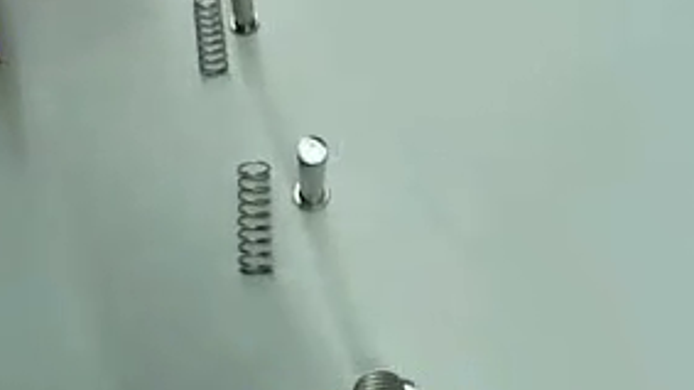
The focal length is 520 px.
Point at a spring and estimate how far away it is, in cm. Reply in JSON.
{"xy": [253, 175], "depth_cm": 24.6}
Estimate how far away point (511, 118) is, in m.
0.279
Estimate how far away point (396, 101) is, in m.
0.273
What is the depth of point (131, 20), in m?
0.270
